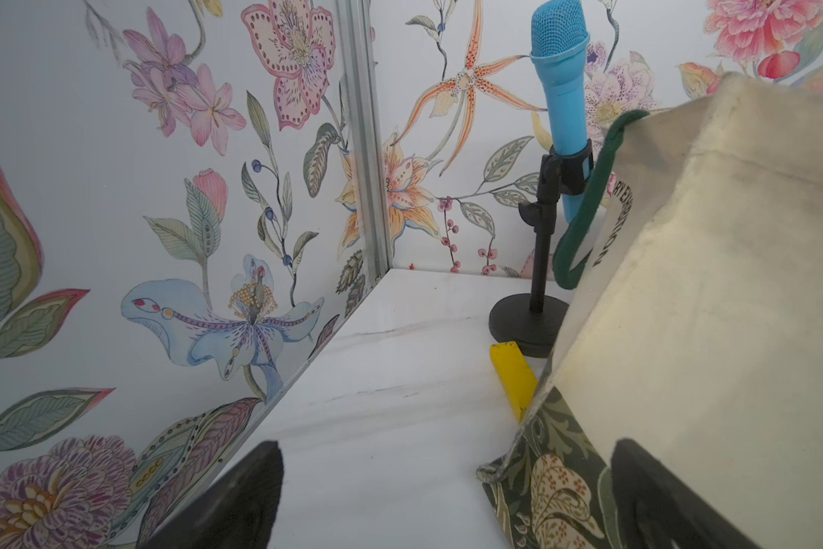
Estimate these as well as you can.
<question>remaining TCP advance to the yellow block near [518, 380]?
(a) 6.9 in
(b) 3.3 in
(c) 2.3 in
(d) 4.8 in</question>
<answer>(a) 6.9 in</answer>
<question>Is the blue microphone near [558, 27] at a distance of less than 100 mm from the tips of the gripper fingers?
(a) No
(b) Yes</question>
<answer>(a) No</answer>
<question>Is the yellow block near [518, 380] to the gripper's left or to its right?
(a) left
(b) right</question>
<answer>(b) right</answer>
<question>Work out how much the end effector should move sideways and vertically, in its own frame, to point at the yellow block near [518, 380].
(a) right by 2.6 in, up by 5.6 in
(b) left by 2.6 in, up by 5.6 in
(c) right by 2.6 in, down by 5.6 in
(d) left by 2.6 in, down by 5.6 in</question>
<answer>(c) right by 2.6 in, down by 5.6 in</answer>
